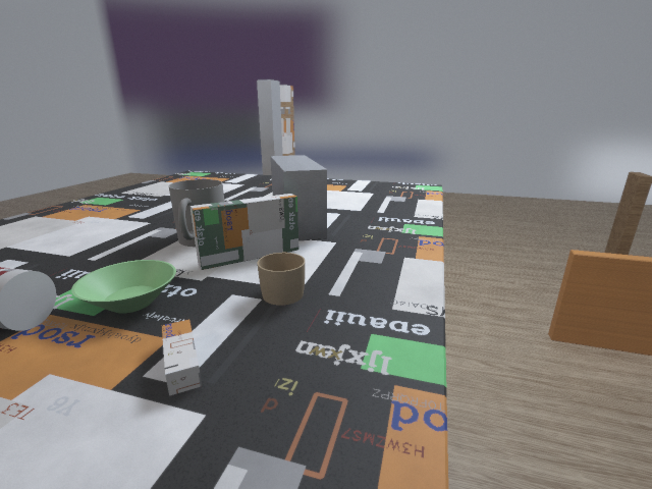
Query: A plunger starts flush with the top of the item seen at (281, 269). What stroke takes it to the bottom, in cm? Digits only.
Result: 3.7
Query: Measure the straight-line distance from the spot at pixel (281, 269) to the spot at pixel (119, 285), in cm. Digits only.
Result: 18.7
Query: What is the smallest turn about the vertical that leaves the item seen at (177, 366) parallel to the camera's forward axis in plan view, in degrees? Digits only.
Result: 25
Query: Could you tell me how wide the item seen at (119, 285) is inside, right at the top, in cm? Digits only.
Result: 9.5
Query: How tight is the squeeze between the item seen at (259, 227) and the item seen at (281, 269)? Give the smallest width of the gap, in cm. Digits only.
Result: 8.9
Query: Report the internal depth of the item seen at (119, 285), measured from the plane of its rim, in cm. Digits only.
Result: 2.3
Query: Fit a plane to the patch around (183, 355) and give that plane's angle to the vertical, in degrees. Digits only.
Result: 90
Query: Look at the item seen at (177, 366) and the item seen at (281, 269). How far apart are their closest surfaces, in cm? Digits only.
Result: 8.7
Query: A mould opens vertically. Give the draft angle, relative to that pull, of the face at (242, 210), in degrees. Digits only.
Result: 0
